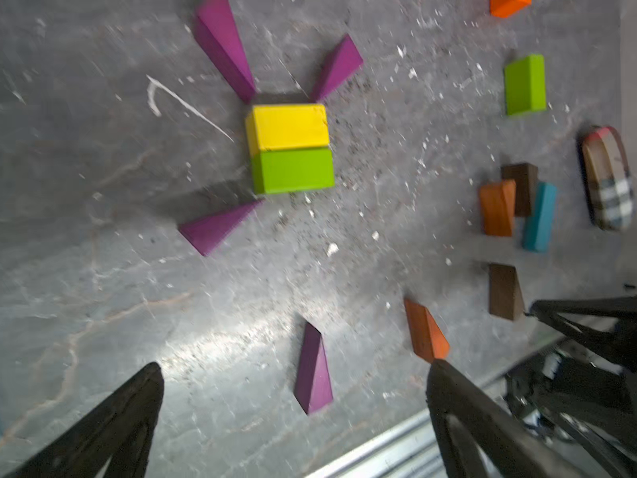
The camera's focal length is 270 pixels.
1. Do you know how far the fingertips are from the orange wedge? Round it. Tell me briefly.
My estimate: 23 cm.
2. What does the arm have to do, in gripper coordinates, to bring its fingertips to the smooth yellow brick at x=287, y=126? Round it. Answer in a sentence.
You'd move 1 cm to the left, 6 cm up and 15 cm forward.
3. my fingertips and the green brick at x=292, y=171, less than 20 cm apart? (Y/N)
Y
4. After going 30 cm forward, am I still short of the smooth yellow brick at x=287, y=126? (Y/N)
N
